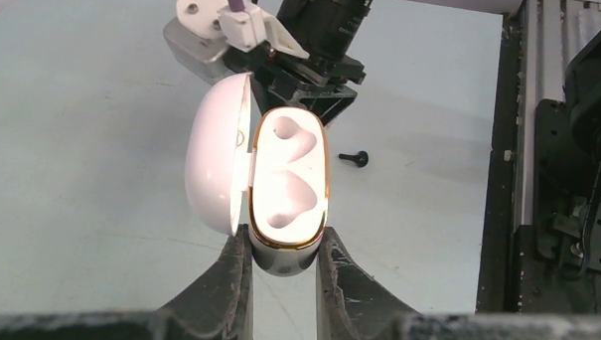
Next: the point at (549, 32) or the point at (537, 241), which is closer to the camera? The point at (537, 241).
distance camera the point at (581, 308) About 351 mm.
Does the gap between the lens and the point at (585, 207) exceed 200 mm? yep
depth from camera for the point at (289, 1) The depth is 293 mm.
